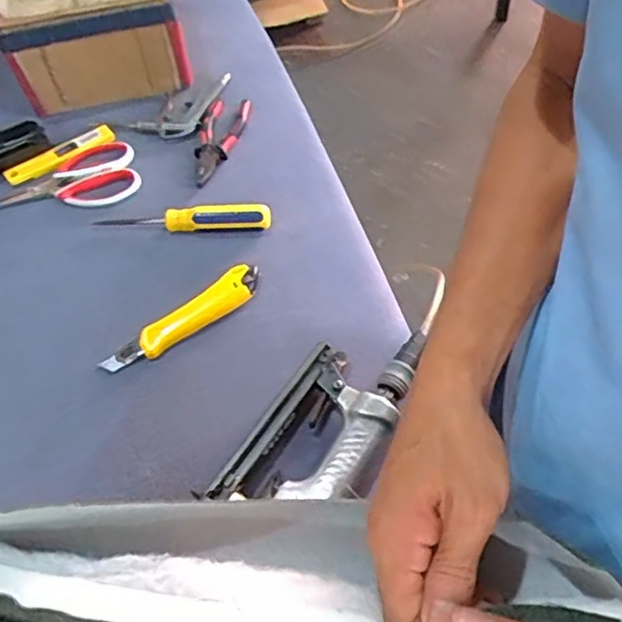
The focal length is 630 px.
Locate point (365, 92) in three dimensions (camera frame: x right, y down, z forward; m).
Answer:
(0.177, -0.705, 1.991)

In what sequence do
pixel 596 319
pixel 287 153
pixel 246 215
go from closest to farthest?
1. pixel 596 319
2. pixel 246 215
3. pixel 287 153

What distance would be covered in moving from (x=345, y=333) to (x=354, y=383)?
0.228 feet

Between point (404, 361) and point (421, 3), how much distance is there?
6.474 feet

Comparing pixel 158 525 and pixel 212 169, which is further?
pixel 212 169

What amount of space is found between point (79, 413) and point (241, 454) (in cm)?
18.1

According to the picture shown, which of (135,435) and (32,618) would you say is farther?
(135,435)

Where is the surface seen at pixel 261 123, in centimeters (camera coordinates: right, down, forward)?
(-6.4, -24.5, 81.0)

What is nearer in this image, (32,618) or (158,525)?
(32,618)

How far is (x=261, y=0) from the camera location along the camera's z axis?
6.609ft

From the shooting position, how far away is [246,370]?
61.6cm

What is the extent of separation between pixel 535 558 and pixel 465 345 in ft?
0.386

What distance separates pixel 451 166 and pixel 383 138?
0.752ft

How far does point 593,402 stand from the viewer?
0.299 m

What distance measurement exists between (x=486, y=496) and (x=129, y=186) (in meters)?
0.587

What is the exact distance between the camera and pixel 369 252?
0.681m

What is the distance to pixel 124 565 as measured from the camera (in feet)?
1.040

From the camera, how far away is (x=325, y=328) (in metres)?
0.636

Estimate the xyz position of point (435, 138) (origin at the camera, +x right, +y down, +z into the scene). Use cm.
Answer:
(38.0, -52.8, 188.4)

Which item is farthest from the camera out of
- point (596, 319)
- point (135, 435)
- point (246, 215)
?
point (246, 215)

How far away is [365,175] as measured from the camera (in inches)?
70.74

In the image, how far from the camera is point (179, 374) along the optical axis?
0.609 metres

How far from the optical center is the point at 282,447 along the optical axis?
1.800 feet
